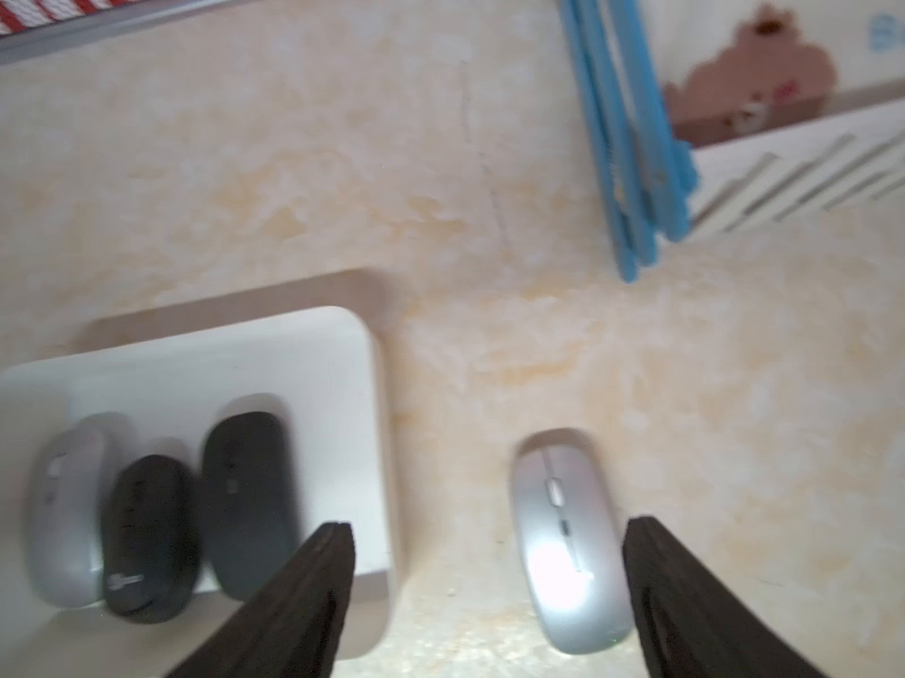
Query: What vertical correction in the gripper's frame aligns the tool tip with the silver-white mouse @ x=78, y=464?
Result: down: 104 mm
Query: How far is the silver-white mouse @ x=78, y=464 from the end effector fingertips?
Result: 327 mm
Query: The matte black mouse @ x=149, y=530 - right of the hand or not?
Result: no
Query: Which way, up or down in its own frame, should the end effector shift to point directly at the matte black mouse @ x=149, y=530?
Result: down
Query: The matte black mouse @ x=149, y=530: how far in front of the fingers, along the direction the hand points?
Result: 100 mm
